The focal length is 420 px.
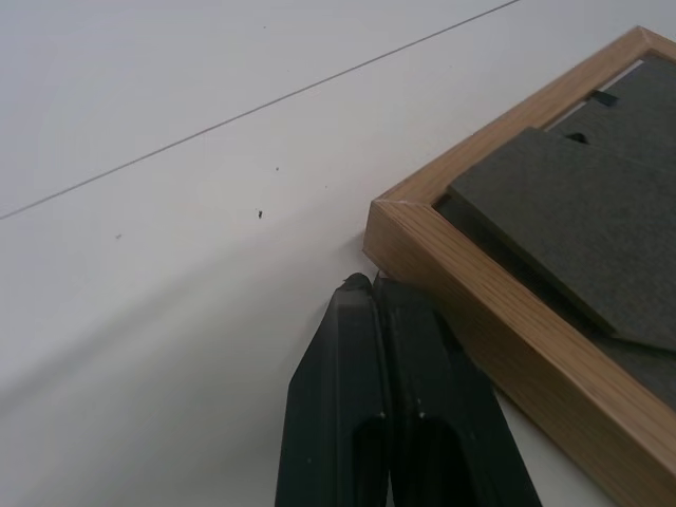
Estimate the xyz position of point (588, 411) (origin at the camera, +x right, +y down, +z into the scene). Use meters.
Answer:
(0.044, 0.028, 0.072)

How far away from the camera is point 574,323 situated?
0.082 meters

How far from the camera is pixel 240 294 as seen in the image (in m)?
0.102

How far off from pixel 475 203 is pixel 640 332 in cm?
4.0

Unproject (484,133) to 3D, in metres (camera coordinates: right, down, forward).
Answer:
(0.040, -0.033, 0.112)

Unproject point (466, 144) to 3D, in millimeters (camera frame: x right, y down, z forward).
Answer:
(34, -29, 109)

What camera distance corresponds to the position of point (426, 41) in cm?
17.0

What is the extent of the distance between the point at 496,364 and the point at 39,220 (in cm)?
11.9

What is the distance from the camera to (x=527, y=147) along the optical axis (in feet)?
0.336

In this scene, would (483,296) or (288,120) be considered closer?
(483,296)

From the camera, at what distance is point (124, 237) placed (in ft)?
0.358

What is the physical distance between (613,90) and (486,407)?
0.125 m

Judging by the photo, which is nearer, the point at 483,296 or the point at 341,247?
the point at 483,296

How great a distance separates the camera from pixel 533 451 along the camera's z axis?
86mm

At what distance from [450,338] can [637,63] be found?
0.461ft

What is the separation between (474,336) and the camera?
0.275 feet

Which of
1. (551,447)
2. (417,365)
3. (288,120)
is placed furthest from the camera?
(288,120)

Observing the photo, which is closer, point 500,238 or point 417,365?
point 417,365

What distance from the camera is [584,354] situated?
7.5 centimetres

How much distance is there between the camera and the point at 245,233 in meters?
0.111

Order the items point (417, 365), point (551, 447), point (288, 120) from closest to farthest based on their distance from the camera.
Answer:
point (417, 365), point (551, 447), point (288, 120)
